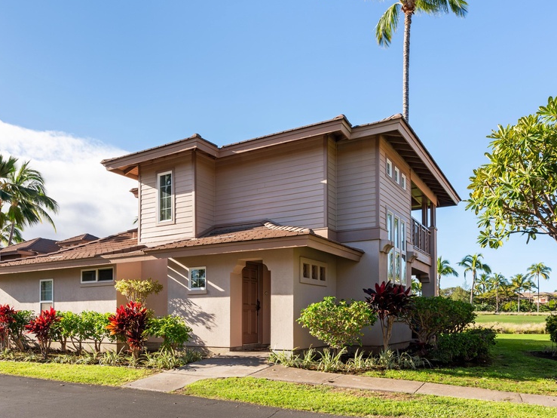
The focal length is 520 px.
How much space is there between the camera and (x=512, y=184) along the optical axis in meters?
10.5

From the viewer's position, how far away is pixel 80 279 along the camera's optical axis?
16.0 meters

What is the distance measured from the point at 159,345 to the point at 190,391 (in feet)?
19.2

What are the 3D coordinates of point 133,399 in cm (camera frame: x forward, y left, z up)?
(896, 252, -330)

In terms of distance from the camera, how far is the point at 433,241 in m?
21.5

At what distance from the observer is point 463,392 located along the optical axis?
924 cm

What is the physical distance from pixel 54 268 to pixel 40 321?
2653mm

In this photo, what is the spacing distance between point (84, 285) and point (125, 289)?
215 cm

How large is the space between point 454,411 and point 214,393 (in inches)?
156

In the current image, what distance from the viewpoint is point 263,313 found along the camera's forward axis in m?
15.2

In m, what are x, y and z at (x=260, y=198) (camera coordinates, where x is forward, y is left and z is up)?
(15.65, 0.55, 0.30)

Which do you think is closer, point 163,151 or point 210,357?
point 210,357

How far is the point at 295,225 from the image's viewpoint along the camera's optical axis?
1473 cm

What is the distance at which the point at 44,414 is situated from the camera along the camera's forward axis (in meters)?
7.81

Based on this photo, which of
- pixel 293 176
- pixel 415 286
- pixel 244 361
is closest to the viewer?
pixel 244 361

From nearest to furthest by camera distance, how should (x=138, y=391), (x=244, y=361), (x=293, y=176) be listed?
(x=138, y=391) < (x=244, y=361) < (x=293, y=176)

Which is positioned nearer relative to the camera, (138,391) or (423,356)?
(138,391)

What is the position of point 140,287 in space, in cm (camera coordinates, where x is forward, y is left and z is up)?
(1455, 388, -220)

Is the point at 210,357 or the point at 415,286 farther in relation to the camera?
the point at 415,286

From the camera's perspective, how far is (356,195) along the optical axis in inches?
582

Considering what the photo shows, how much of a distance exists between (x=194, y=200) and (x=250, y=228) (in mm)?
2056

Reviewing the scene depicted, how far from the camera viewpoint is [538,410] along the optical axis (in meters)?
7.87

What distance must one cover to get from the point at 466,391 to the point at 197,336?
7.10 meters
